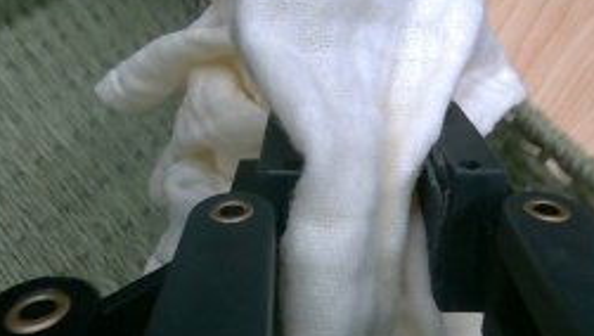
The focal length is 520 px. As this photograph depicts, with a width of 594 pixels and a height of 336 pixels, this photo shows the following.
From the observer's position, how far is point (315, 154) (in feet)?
0.28

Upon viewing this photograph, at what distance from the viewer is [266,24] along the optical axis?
0.09 meters

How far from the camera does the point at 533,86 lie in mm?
300

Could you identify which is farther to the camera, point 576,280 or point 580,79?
point 580,79

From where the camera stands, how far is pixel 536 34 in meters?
0.32

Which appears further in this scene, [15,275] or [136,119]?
[136,119]

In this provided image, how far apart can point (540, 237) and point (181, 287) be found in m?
0.05

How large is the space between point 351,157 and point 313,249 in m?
0.02

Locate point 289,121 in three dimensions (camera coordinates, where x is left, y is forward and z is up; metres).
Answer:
(0.001, 0.090, 0.008)

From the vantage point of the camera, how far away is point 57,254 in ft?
0.75

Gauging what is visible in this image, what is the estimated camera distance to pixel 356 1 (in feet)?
0.31

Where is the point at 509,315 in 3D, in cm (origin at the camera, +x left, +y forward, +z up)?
(-3.2, 7.6, -2.2)

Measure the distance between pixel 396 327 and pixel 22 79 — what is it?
23.5cm

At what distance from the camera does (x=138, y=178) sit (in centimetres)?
24.5

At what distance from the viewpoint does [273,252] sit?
6.8 cm

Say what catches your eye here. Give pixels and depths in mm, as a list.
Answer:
- cloth (356, 57): 95 mm

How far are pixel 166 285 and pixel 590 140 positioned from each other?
0.30m

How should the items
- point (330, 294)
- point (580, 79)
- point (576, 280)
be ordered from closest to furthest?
point (576, 280) < point (330, 294) < point (580, 79)
